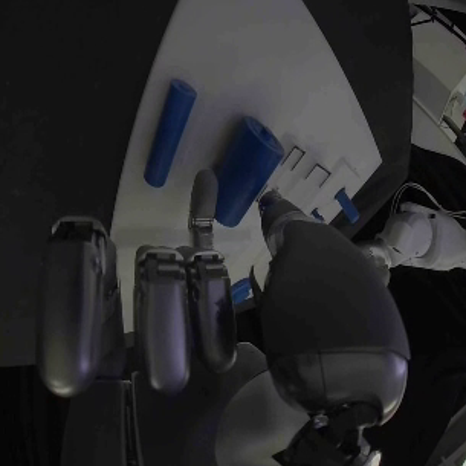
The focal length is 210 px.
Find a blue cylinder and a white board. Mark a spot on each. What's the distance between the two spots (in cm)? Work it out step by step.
Blue cylinder: pixel (255, 153), depth ≈ 12.0 cm
White board: pixel (240, 34), depth ≈ 9.1 cm
Gap in the image plane ≈ 4.7 cm
Depth gap = 12.0 - 9.1 = 2.9 cm
Total distance = √(gap in the image plane² + depth gap²) = √(4.7² + 2.9²) = 5.5 cm
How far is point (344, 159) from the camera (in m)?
0.237
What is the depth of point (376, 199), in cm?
48.4
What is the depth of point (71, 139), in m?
0.084
